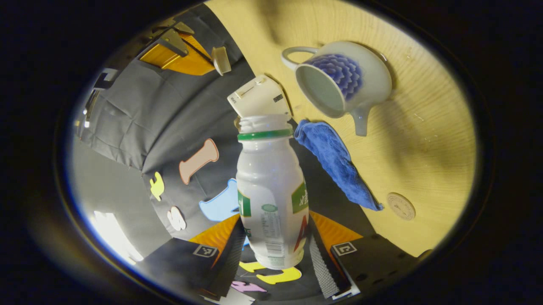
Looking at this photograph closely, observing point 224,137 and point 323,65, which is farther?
point 224,137

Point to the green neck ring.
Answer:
(264,135)

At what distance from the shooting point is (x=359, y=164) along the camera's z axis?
283mm

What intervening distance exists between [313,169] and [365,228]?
46.3cm

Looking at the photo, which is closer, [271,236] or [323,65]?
[323,65]

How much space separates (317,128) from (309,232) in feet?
0.999

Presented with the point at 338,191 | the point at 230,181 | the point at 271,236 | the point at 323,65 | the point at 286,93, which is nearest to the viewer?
the point at 323,65

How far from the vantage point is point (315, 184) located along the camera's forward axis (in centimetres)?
53.2

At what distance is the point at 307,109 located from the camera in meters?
0.344

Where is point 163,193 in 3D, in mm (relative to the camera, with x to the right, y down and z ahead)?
(-826, 331, 745)

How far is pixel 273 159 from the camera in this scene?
0.086 metres

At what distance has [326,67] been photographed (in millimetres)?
69

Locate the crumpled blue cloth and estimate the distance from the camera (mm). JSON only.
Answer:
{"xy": [335, 165], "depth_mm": 361}

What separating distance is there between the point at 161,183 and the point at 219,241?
106.0cm

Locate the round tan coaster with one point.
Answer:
(400, 206)

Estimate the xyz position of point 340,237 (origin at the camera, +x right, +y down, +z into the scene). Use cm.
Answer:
(5.2, 7.1, 7.5)

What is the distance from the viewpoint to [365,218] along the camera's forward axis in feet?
1.529

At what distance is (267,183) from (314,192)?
1.671 ft

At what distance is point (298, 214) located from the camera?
0.302ft

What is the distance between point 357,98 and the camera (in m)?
0.078
